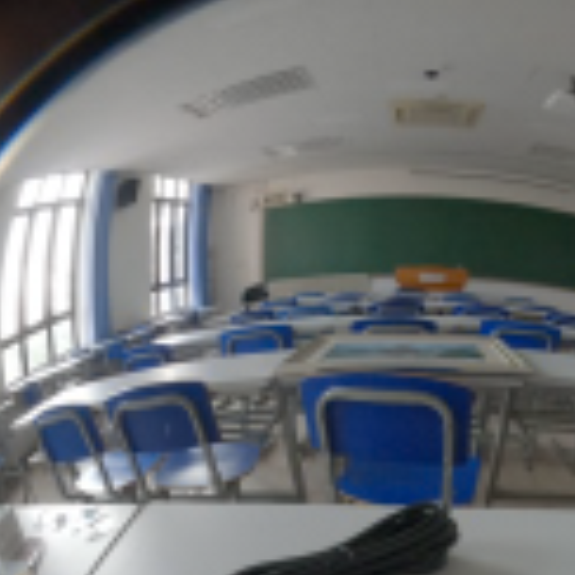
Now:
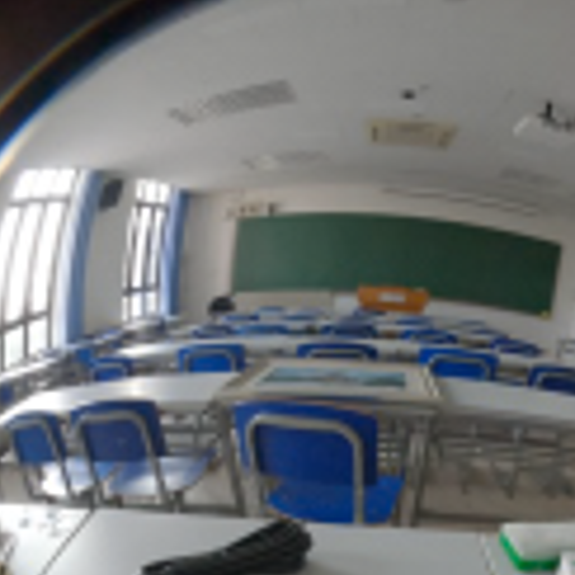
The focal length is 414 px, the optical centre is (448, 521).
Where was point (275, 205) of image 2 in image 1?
[301, 193]
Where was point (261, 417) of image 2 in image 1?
[334, 392]
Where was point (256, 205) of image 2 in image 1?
[282, 194]
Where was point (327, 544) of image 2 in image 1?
[464, 532]
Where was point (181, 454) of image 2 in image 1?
[233, 441]
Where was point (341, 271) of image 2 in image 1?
[376, 253]
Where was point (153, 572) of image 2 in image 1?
out of view
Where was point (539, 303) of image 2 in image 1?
out of view
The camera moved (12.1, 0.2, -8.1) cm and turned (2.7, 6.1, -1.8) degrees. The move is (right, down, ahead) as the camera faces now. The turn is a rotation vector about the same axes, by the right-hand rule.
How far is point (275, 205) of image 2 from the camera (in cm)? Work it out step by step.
Match in image 1: (301, 193)
Lens distortion: too large to triangulate
Depth ≈ 475.3 cm
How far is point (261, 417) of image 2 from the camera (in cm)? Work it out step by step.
Match in image 1: (334, 392)
Lens distortion: too large to triangulate
Depth ≈ 87.2 cm
